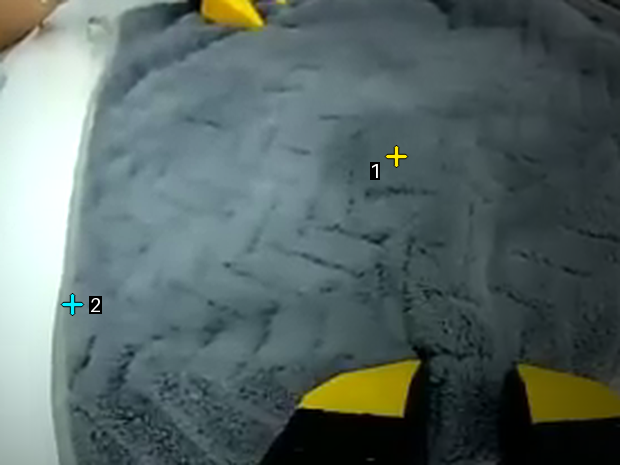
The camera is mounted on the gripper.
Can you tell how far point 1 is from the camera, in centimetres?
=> Roughly 16.8 centimetres.
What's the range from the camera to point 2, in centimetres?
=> Roughly 15.2 centimetres.
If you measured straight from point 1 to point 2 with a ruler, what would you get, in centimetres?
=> Roughly 13.0 centimetres.
